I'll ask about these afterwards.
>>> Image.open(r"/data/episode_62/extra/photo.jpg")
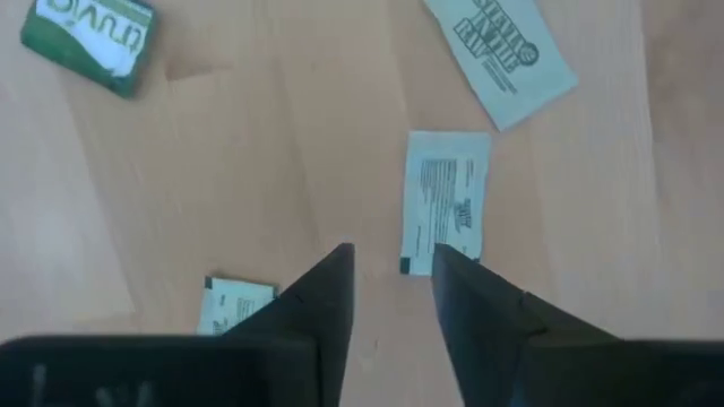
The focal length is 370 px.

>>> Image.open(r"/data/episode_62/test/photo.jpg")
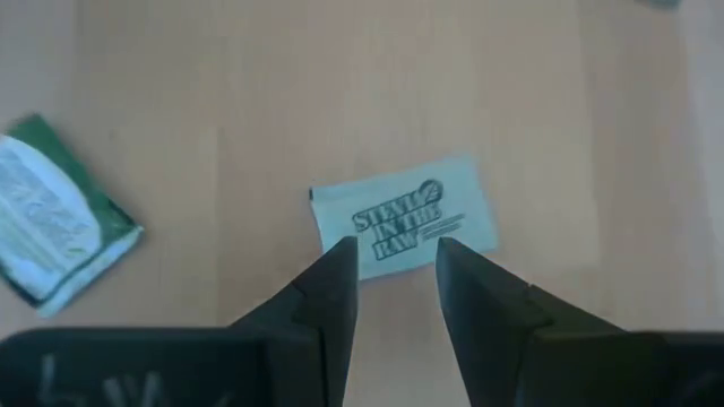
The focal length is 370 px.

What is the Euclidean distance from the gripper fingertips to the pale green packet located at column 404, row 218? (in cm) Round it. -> 2
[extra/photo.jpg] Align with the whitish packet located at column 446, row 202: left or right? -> right
